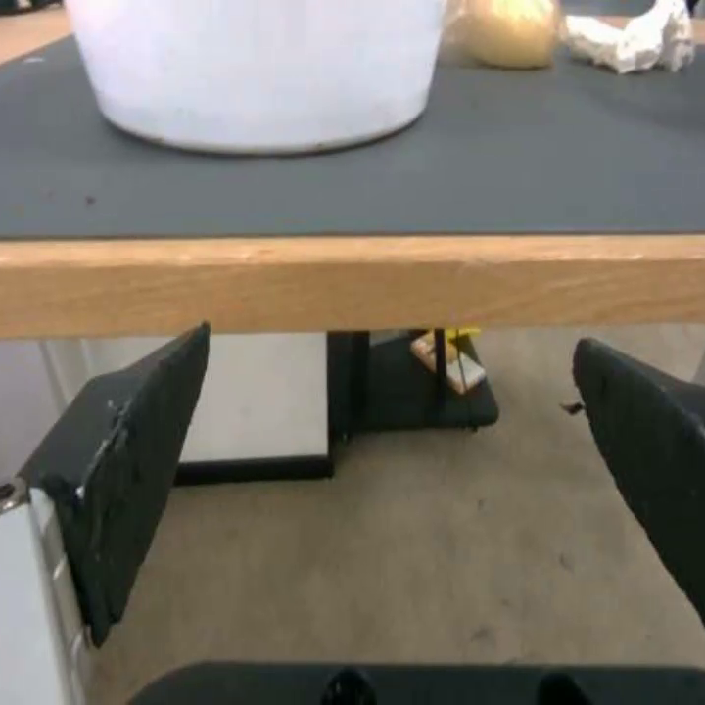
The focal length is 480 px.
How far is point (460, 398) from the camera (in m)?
1.24
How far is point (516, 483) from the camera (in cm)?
112.7
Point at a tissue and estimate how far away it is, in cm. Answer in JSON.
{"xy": [655, 37], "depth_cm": 38.9}
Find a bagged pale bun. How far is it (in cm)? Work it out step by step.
Pixel: (508, 32)
Endpoints: (466, 34), (557, 34)
Size in pixels = 557 - 466 = 91 px
Actual size: about 7.5 cm
Distance from the camera = focal length * actual size / size in pixels = 480 * 7.5 / 91 = 39.6 cm
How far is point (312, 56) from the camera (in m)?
0.20
